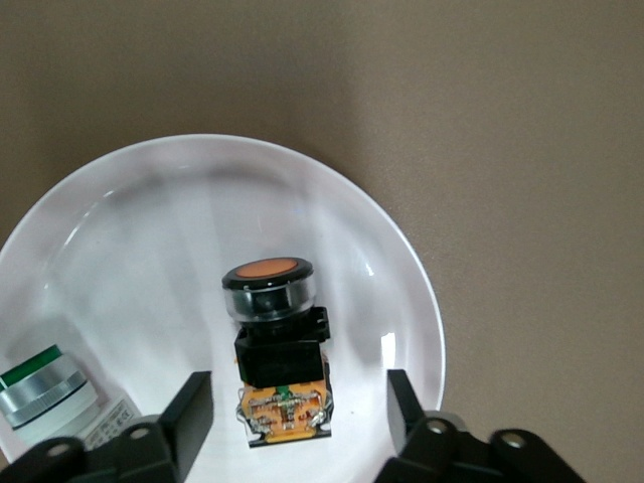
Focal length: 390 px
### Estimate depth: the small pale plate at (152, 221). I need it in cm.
Roughly 16.1 cm

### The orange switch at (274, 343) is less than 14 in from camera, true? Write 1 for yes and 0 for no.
1

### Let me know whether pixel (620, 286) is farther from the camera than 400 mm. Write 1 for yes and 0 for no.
0

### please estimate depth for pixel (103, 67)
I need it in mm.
Roughly 155 mm

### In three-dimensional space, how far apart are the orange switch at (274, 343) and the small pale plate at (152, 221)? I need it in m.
Roughly 0.073 m

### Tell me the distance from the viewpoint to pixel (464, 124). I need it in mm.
Roughly 162 mm

